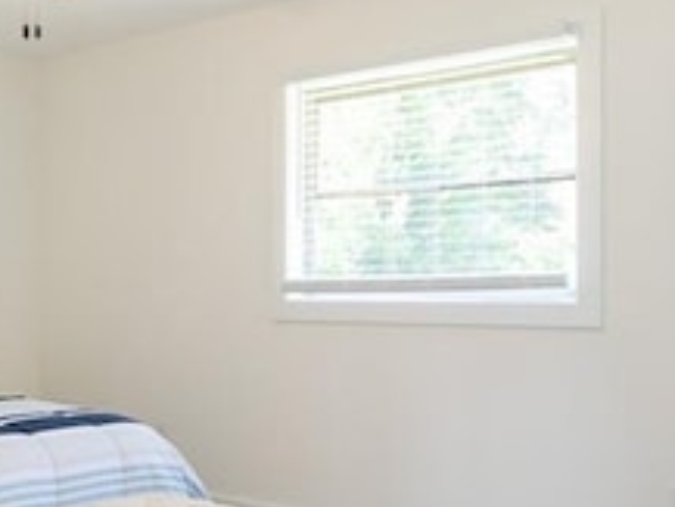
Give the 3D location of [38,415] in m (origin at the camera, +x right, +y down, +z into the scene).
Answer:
(-1.07, 0.58, 3.31)

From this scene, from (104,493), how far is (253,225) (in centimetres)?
184

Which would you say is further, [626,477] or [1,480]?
[626,477]

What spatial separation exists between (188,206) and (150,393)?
100 centimetres

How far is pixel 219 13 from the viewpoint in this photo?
4.76 metres

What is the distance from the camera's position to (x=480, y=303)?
12.9 feet

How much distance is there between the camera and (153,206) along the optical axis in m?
5.00

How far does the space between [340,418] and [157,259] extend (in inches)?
53.9

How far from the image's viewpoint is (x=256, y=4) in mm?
4614

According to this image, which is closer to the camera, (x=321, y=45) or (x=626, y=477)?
(x=626, y=477)

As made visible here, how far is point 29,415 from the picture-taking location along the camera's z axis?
10.8ft

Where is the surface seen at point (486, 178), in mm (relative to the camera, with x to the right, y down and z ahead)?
(596, -284, 4021)

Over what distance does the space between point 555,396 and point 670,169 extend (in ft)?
3.01

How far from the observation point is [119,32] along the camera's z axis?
16.6 feet

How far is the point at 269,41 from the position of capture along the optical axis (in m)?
4.61

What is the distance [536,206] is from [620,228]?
37cm

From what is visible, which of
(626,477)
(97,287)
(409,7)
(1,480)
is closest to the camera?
(1,480)

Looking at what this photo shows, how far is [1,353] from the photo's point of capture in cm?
529

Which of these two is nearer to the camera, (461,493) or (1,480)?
(1,480)

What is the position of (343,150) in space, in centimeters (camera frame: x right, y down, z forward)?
(2, -44, 444)

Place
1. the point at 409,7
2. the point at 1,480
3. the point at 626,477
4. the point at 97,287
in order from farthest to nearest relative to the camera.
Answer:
the point at 97,287 → the point at 409,7 → the point at 626,477 → the point at 1,480

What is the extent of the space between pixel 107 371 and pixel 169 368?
1.56ft

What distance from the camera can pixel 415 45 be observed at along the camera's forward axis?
13.6 feet
